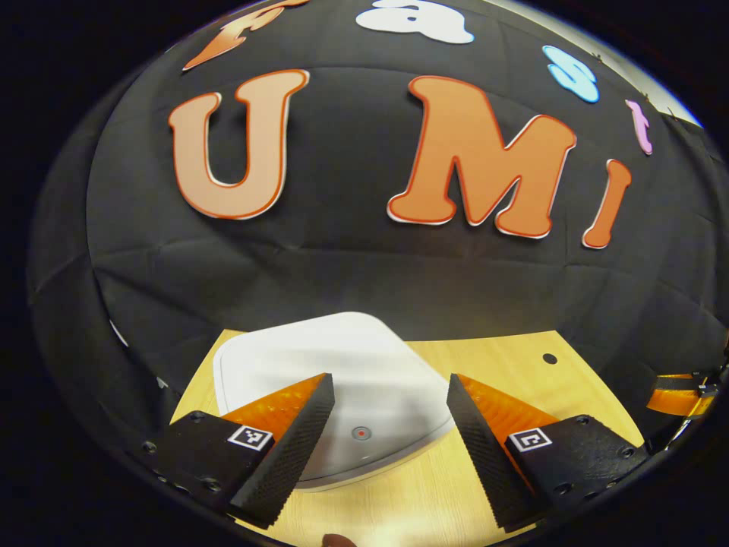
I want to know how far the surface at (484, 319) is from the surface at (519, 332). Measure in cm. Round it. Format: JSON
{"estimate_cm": 20}
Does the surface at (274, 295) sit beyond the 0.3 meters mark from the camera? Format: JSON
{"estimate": true}
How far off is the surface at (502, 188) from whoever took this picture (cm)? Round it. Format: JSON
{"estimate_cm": 39}
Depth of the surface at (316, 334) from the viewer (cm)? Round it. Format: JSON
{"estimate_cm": 31}
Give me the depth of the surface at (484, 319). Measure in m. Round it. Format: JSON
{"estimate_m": 0.62}
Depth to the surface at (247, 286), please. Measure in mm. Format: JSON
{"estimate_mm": 522}
